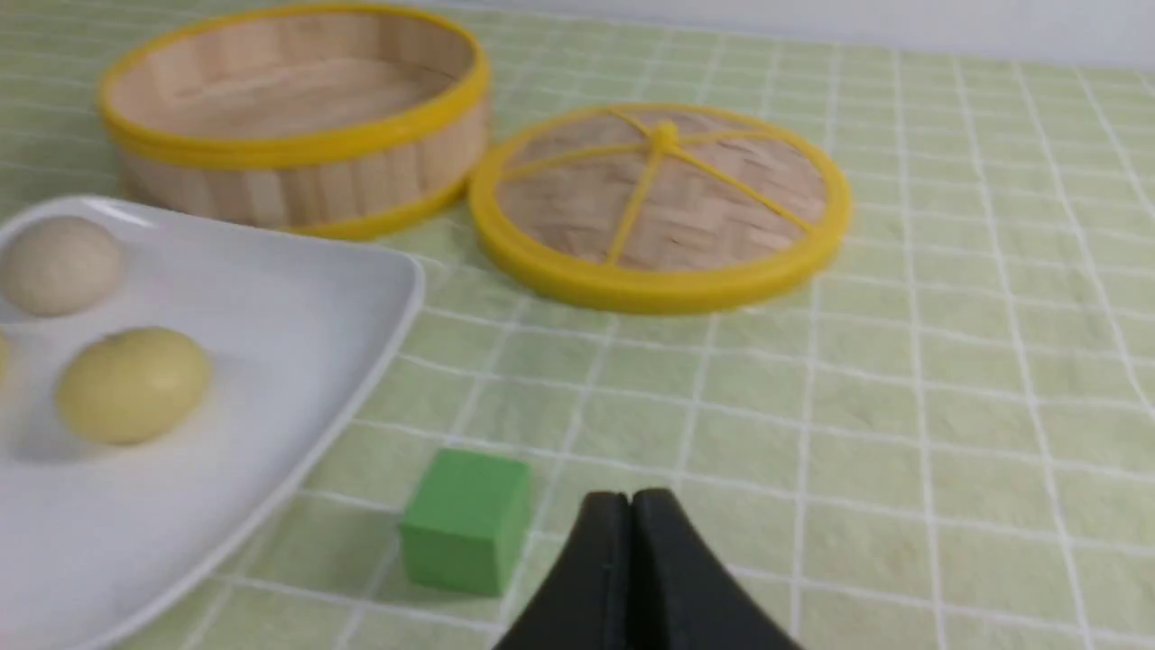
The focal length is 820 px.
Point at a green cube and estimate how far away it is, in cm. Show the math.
Position in the image: (465, 520)
Edges: (452, 590), (478, 453)
Size in the image = √((478 − 452)² + (590 − 453)²) = 139 px
Physical size ≈ 4.7 cm
Depth = focal length × physical size ÷ size in the image = 820 × 4.7 ÷ 139 = 27.7 cm
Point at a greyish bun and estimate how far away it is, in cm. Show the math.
Position in the image: (60, 264)
Edges: (62, 216), (62, 315)
Size in the image = 315 − 216 = 99 px
Physical size ≈ 4.7 cm
Depth = focal length × physical size ÷ size in the image = 820 × 4.7 ÷ 99 = 38.9 cm
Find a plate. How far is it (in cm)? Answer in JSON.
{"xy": [298, 379], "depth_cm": 36.3}
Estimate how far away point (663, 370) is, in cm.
37.5
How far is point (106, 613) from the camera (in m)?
0.268
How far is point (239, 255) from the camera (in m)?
0.425
